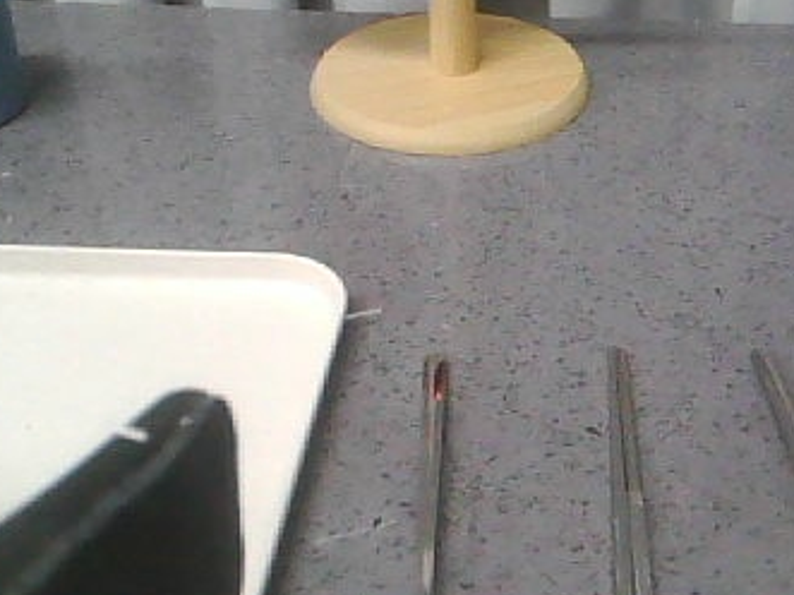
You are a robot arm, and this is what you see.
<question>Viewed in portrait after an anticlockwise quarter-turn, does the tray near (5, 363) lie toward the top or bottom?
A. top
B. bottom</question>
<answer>B.</answer>
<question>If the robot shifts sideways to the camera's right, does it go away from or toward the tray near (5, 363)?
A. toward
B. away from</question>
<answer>B.</answer>
